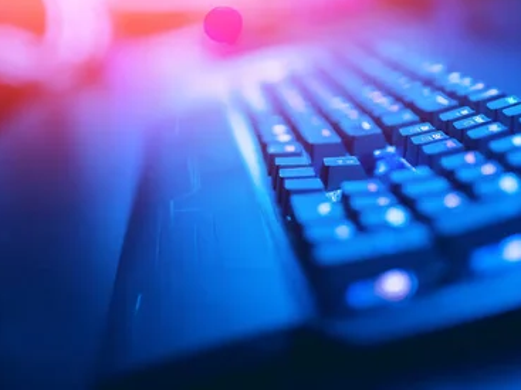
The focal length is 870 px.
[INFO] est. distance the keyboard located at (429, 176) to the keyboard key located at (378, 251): 45 mm.
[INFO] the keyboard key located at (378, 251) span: 36 mm.
